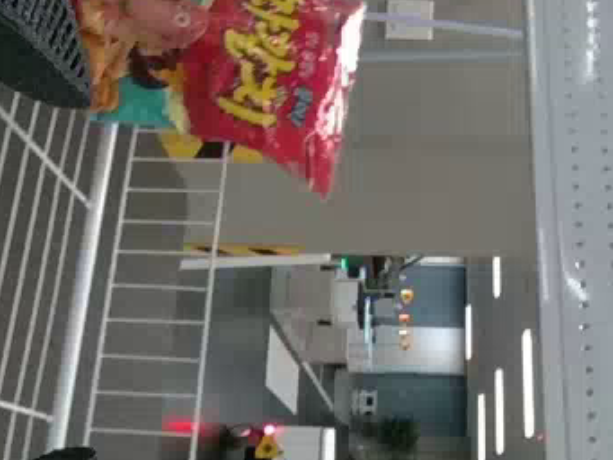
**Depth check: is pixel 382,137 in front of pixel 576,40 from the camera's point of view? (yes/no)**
No.

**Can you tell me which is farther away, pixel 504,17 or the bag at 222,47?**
Pixel 504,17.

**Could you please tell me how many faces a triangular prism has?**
A triangular prism has five faces.

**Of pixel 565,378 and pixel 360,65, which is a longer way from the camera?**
Pixel 360,65.

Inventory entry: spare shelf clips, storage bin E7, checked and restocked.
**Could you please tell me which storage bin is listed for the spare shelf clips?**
The spare shelf clips are listed in storage bin E7.

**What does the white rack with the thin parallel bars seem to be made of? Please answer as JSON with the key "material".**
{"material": "metal"}

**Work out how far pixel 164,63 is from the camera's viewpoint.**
52.2 centimeters.

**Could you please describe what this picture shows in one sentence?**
A shiny red snack bag with yellow lettering is seen by a white wire rack, with a perforated panel on one side and an indoor room with ceiling lights in the background, all viewed sideways.

